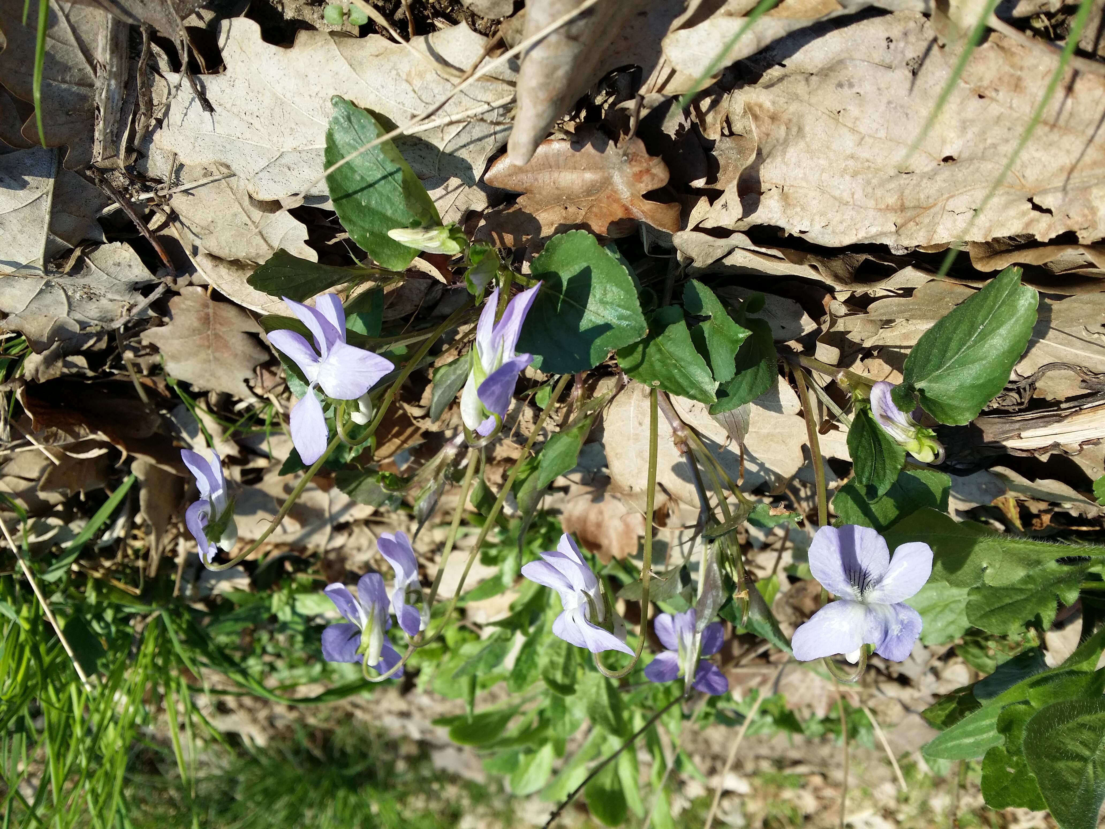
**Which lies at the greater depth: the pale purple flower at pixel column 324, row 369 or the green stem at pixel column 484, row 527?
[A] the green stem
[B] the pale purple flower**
A

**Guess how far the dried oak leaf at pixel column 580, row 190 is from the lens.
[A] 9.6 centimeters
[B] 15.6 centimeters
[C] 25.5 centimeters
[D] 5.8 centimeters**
B

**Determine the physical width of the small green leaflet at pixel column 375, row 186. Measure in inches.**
0.5 inches.

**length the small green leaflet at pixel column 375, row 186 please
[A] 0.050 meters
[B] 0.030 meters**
B

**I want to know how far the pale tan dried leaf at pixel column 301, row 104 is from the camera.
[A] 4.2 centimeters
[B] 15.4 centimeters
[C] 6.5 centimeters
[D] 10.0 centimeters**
B

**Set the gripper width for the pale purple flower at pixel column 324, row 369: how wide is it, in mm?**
18 millimeters.

